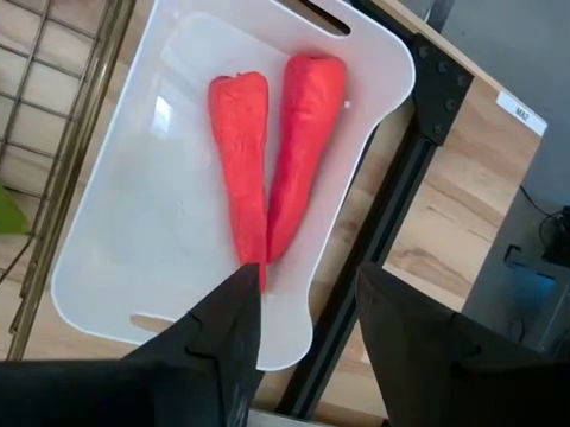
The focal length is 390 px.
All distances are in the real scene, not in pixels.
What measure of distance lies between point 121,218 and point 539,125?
376 mm

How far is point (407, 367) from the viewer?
75 mm

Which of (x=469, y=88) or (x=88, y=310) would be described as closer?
(x=88, y=310)

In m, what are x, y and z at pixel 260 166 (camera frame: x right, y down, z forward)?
(-0.016, -0.030, 0.250)

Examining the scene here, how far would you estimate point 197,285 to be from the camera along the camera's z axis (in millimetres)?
272

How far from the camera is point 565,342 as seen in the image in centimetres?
138.9

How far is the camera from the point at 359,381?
0.34m

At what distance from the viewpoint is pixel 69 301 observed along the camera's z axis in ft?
0.58

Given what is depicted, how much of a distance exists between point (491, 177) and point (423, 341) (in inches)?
13.24

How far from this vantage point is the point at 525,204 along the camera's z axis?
5.154 feet

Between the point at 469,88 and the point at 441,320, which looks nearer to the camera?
the point at 441,320

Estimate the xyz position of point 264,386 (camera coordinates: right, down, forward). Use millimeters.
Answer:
(-16, 132, 293)

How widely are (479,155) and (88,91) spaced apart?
0.32m

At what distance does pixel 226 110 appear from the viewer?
0.23 meters

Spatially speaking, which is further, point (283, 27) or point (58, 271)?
point (283, 27)

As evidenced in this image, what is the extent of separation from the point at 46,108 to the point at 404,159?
249 mm

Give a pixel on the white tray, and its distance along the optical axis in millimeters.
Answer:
(145, 237), 254 millimeters

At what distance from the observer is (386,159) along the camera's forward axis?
313 millimetres
